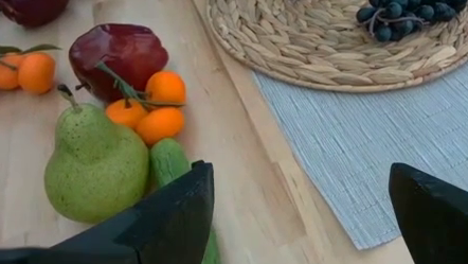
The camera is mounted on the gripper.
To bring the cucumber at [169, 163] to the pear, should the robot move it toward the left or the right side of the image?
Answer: left
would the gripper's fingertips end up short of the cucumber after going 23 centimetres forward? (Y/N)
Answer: N
